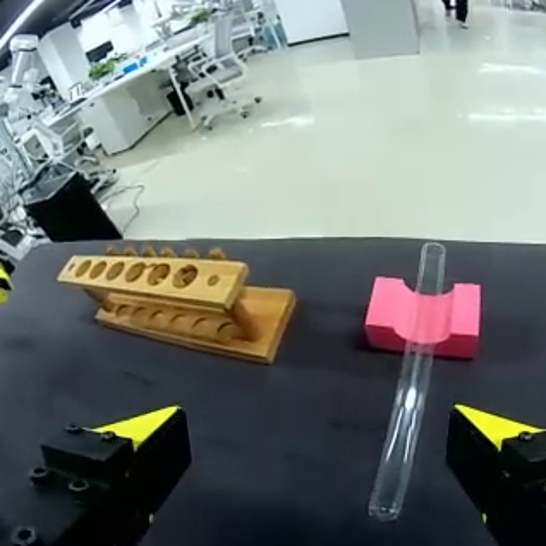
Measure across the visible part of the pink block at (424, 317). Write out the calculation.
True span ≈ 7.7 cm
Opposite edges: (368, 313), (479, 322)
Span in the image = √((479 - 368)² + (322 - 313)²) = 111 px
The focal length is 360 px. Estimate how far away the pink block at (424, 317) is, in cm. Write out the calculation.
Depth = focal length × true span / span in the image = 360 × 7.7 / 111 = 25.0 cm
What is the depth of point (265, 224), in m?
1.763
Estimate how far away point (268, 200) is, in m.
1.900
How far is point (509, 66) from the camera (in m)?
2.571
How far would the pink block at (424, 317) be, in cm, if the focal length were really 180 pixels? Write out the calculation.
Depth = focal length × true span / span in the image = 180 × 7.7 / 111 = 12.5 cm
